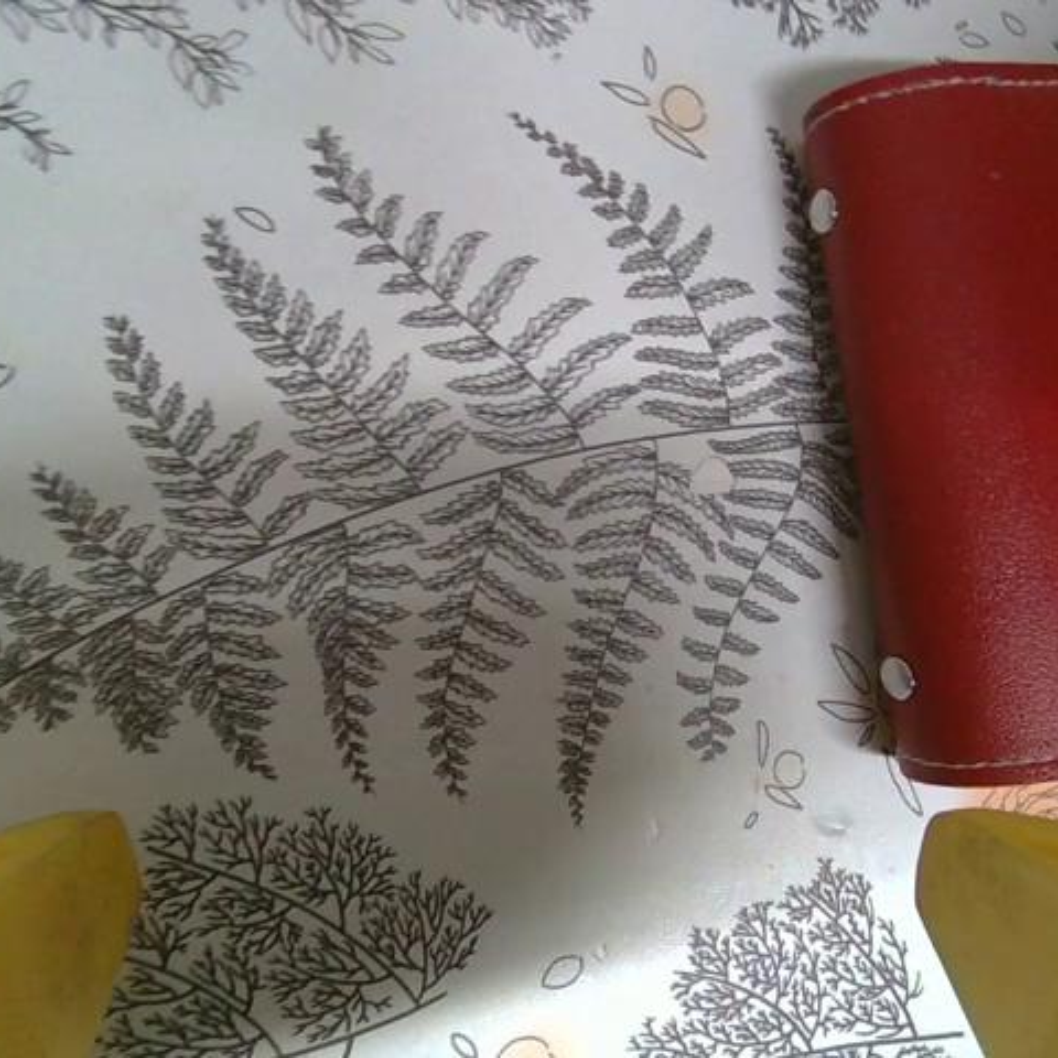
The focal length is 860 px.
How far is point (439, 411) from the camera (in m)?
0.120
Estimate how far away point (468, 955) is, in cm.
11.8
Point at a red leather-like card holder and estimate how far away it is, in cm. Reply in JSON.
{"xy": [1008, 210], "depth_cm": 12.6}
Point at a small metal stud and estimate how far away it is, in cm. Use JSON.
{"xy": [895, 673], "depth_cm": 12.9}
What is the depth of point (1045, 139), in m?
0.127
